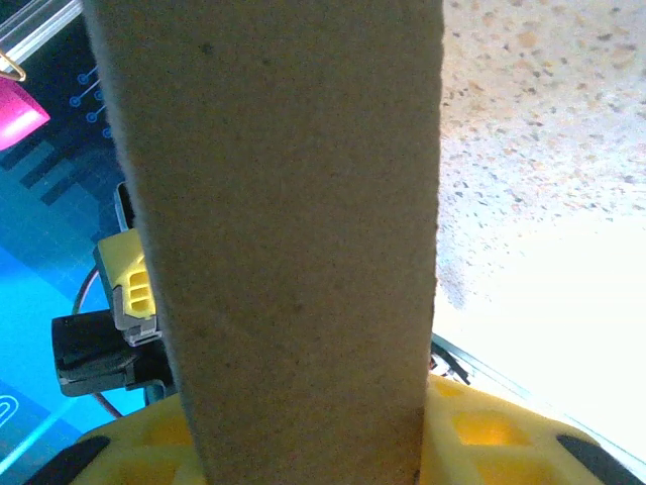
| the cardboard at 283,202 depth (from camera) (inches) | 2 |
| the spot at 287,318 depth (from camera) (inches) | 2 |
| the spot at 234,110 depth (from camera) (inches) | 2 |
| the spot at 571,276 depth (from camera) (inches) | 6 |
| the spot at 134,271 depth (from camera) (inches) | 9 |
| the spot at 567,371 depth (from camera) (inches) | 9 |
